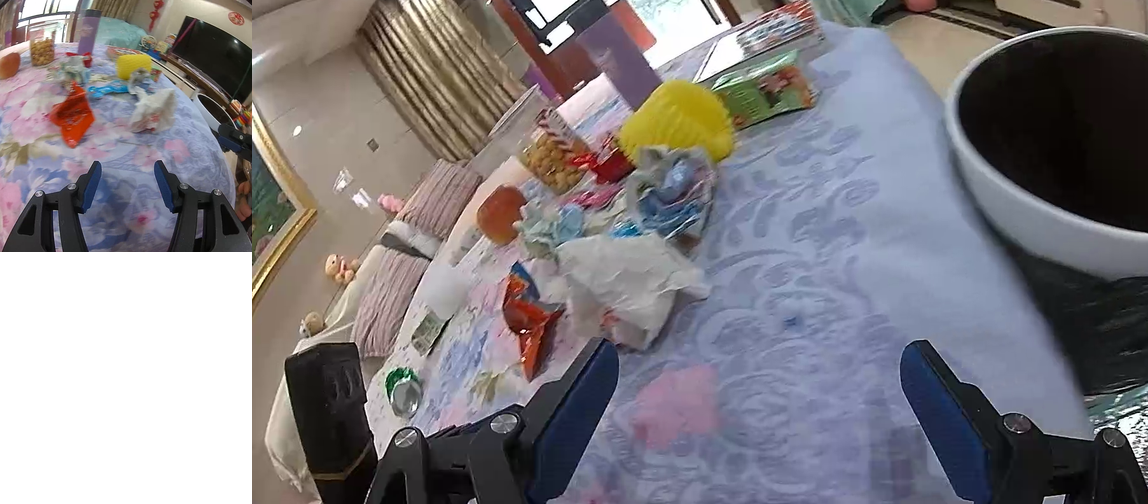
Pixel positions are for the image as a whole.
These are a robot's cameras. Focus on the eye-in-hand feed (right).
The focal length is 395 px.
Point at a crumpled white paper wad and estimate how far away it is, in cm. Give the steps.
Location: (627, 282)
Edge pixels: (594, 235), (667, 321)
Apparent size = √((667 − 594)² + (321 − 235)²) = 113 px
True size ≈ 5.7 cm
Depth = focal length × true size ÷ apparent size = 395 × 5.7 ÷ 113 = 19.9 cm
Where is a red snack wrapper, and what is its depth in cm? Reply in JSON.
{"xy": [529, 314], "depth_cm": 26.2}
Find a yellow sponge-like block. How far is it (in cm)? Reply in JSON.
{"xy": [679, 123], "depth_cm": 26.9}
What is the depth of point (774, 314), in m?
0.181
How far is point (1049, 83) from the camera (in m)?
0.194
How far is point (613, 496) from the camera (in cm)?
14.9
